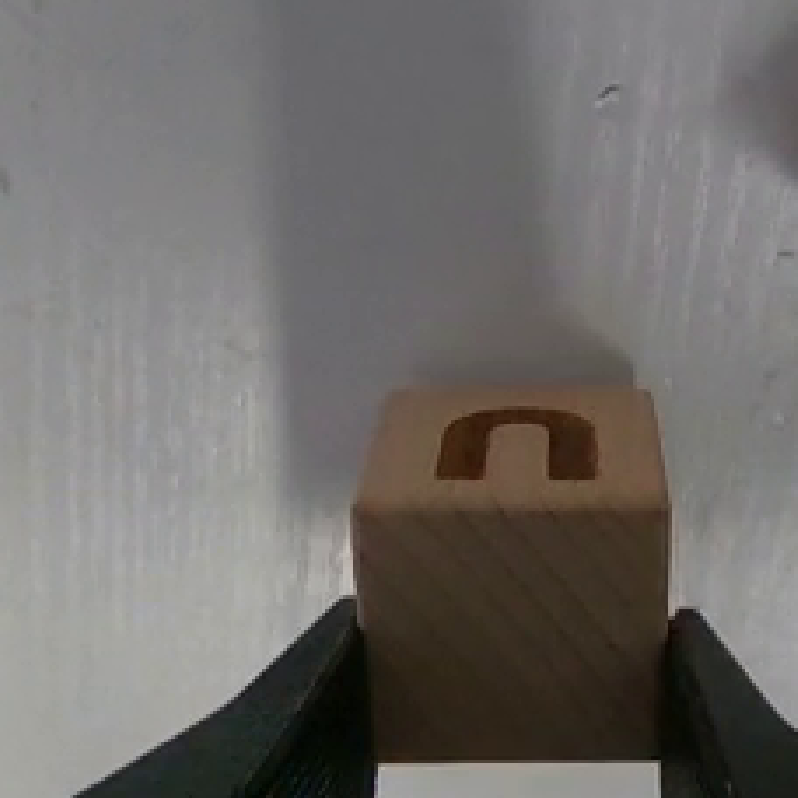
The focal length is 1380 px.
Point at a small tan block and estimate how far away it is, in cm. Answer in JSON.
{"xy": [516, 523], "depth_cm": 12.6}
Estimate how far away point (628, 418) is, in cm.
14.4
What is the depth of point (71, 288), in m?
0.150
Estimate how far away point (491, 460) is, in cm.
13.5
